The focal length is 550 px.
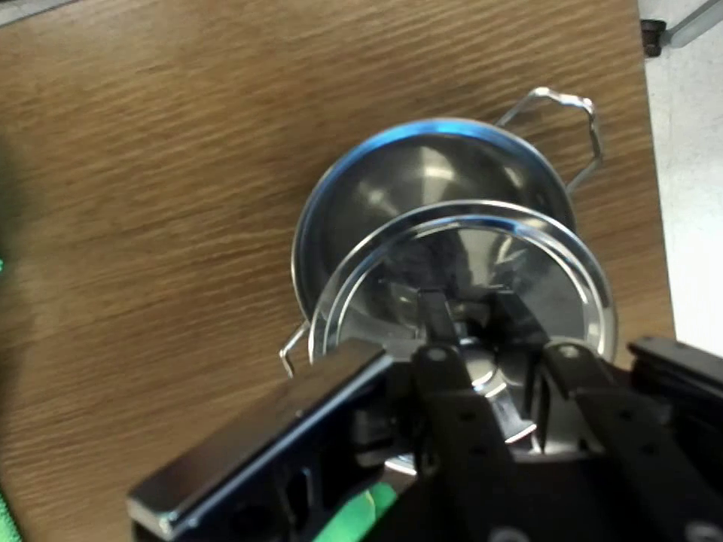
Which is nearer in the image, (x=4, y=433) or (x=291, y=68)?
(x=291, y=68)

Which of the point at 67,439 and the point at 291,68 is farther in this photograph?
the point at 67,439

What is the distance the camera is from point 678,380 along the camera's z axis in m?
0.113

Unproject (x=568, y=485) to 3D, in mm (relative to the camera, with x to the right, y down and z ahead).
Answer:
(33, 34, 87)

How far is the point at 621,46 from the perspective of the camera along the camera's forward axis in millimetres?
194

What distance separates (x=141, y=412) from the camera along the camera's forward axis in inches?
9.75

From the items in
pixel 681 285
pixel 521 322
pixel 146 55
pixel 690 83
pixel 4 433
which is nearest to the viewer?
pixel 521 322

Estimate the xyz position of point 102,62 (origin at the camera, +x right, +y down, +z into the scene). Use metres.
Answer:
(-0.090, -0.072, 0.197)

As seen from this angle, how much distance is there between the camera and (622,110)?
7.95 inches

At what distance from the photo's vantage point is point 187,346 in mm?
236

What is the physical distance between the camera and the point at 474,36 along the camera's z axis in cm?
19.4

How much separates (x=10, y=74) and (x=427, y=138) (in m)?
0.146

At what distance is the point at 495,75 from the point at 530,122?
2.2 cm

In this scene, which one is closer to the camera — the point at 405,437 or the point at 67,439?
the point at 405,437

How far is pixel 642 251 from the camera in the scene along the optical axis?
0.221m

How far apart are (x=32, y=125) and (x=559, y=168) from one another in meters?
0.194

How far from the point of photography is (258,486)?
8.7cm

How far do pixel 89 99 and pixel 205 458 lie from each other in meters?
0.159

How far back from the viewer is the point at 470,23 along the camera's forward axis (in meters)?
0.192

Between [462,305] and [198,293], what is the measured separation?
0.379ft

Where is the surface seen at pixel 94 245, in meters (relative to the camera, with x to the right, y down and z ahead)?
(-0.104, -0.010, 0.220)

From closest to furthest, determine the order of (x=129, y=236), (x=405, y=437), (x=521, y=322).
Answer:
(x=405, y=437) < (x=521, y=322) < (x=129, y=236)

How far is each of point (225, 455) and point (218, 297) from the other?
143 mm
